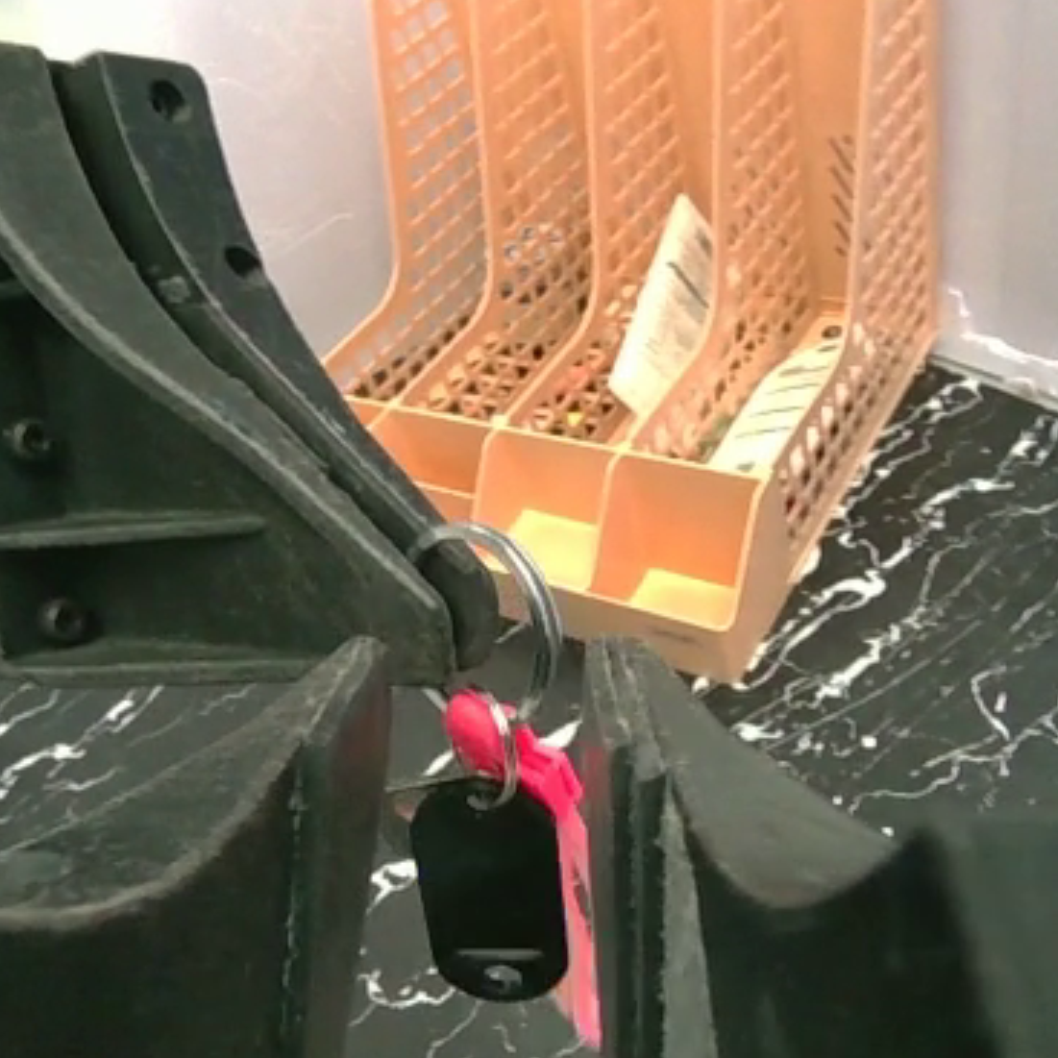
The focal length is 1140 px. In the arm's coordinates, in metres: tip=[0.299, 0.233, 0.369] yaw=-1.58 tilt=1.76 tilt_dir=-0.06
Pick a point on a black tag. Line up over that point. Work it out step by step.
Black tag: pixel (491, 889)
Spot straight below the gripper: (508, 714)
Offset right in the image ≈ -0.006 m
Offset up in the image ≈ -0.019 m
Image right, in the arm's axes = (cos(yaw), sin(yaw)) = (cos(-1.58), sin(-1.58)) = (-0.009, -1.000)
Image up, in the arm's axes = (-sin(yaw), cos(yaw)) = (1.000, -0.009)
Move = offset right × image right + offset up × image up = -0.006 × (-0.009, -1.000) + (-0.019) × (1.000, -0.009) = (-0.019, 0.006) m
Target = tip + move = (0.299, 0.233) + (-0.019, 0.006) = (0.280, 0.239) m
Length of the move = √((-0.019)² + 0.006²) = 0.01992 m
Lined up already (within 0.02 m)? 0.01992 < 0.02, so yes
